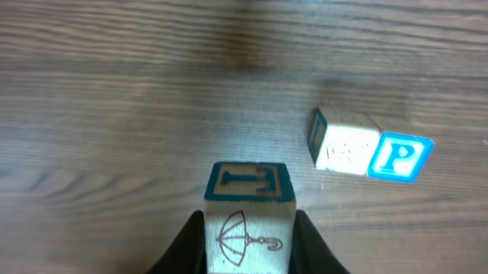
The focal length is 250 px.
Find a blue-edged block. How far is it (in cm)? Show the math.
Location: (404, 151)
Endpoints: (374, 153), (425, 161)
Apparent size = √((425 − 374)² + (161 − 153)²) = 52 px
Real size ≈ 3.0 cm
Distance = focal length × real size / apparent size = 250 × 3.0 / 52 = 14.4 cm
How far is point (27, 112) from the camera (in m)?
0.18
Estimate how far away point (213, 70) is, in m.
0.16
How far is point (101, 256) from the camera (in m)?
0.25
